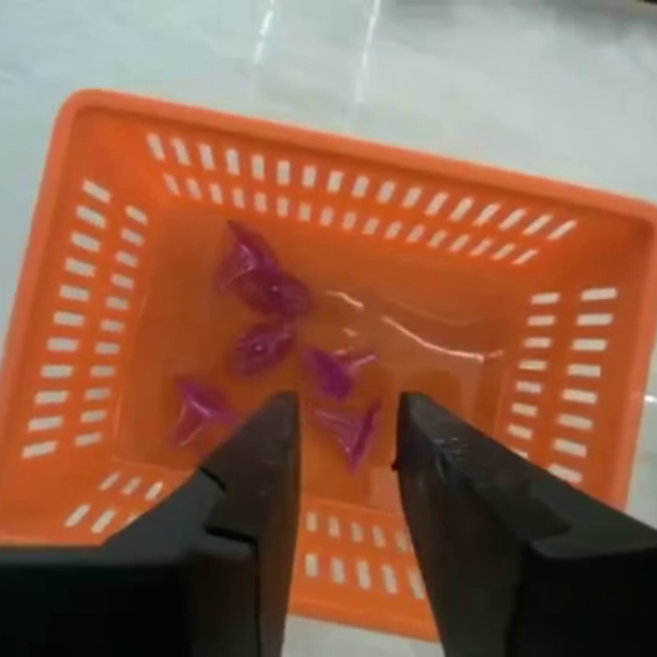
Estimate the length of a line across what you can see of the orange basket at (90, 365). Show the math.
True span ~ 15.3 cm
Opposite edges: (11, 313), (634, 440)
Span in the image = sqrt((634 - 11)**2 + (440 - 313)**2) = 636 px
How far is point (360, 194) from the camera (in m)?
0.163
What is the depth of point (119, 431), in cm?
18.9
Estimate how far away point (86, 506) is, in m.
0.158
